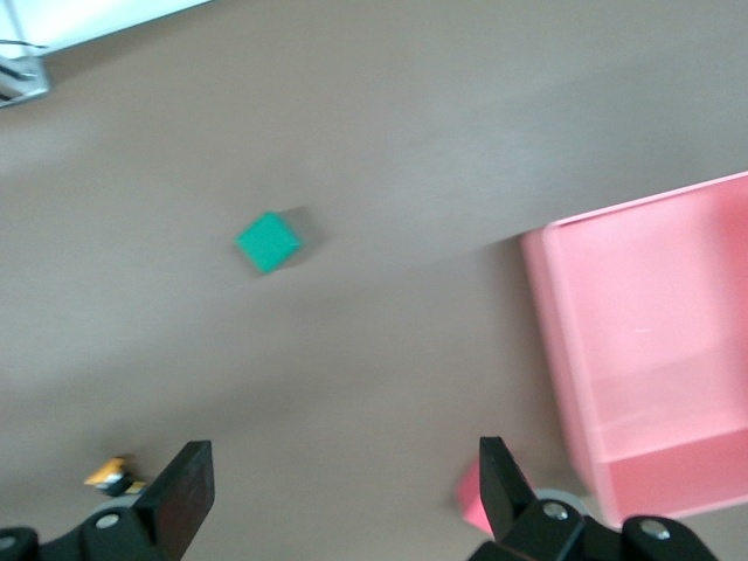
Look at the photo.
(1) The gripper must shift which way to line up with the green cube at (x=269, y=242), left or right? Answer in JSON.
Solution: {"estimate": "left"}
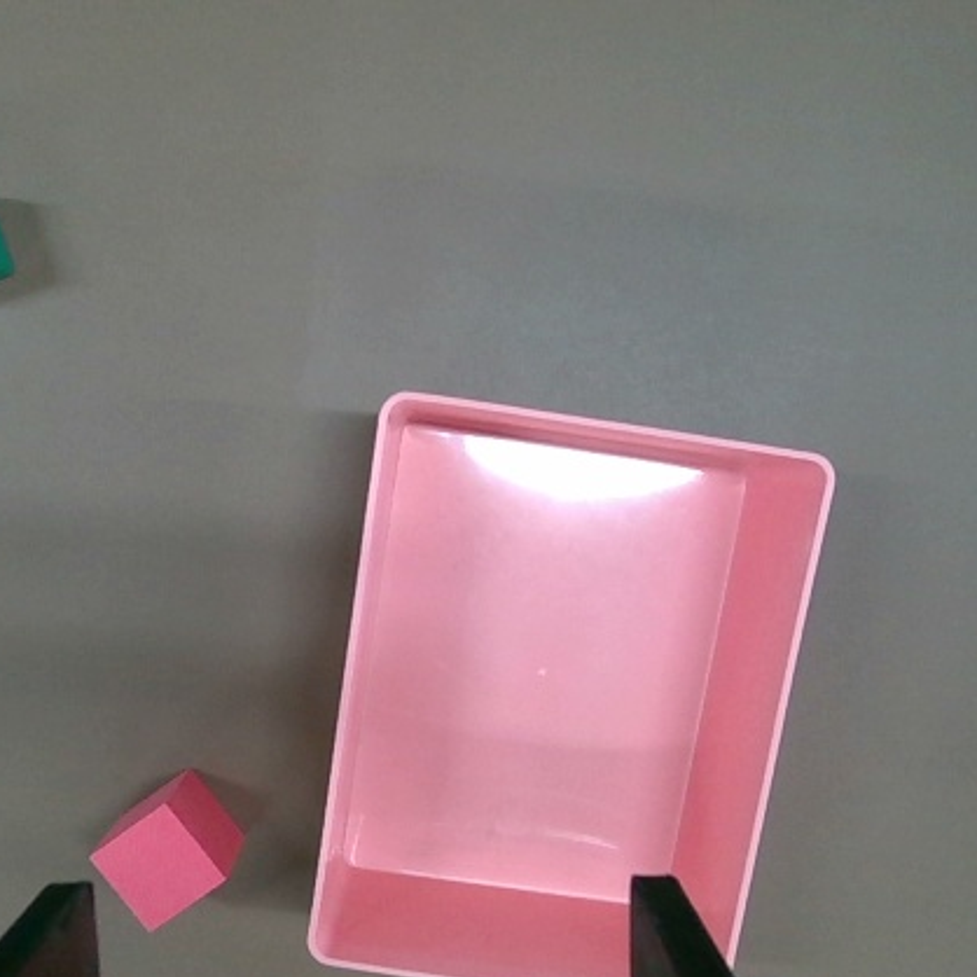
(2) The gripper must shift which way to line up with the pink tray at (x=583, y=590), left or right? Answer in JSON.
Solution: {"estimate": "right"}
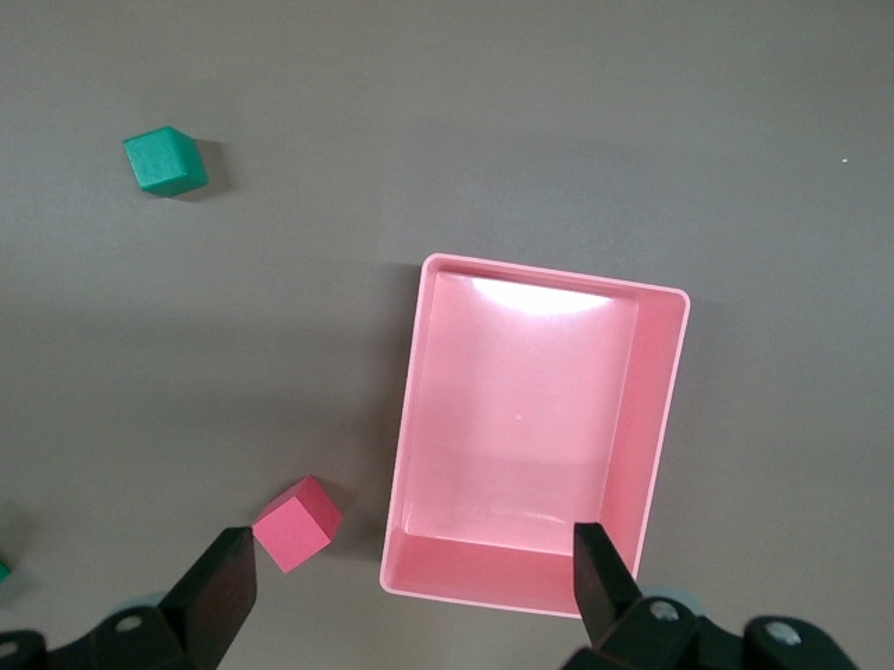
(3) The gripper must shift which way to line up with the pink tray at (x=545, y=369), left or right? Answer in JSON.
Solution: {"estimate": "right"}
